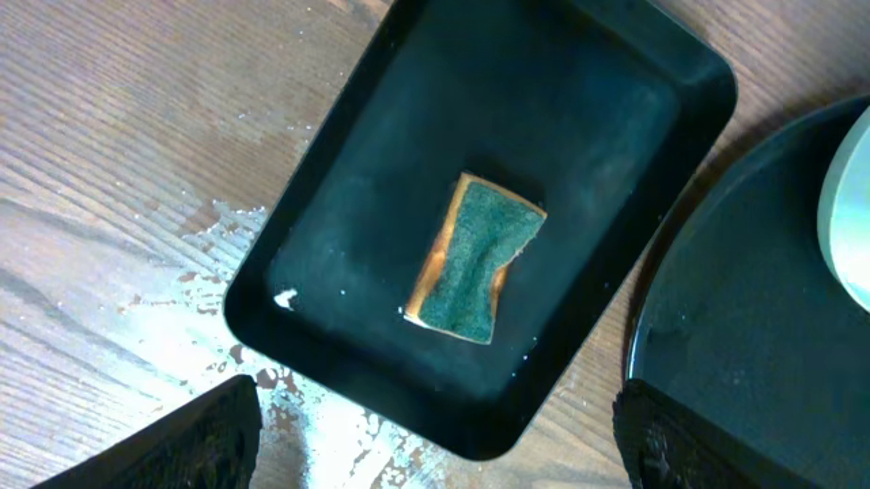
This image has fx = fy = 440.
Question: How far in front of the tool tip does the sponge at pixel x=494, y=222 sit along the gripper's axis, ignoring sideways offset? Roughly is fine. Tell me briefly.
Answer: I'd say 16 cm.

Question: How far in front of the tool tip does the rectangular black tray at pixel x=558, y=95 sit along the gripper's axis, ignoring sideways offset? Roughly is fine. Tell me briefly.
Answer: I'd say 22 cm.

Question: Before grasping the rectangular black tray, what lateral and vertical alignment move is needed? Roughly is fine. Tell me briefly.
Answer: Move 7 cm to the right and 4 cm up.

Question: Is the pointing axis of your fingers within 3 cm of the sponge?
Answer: no

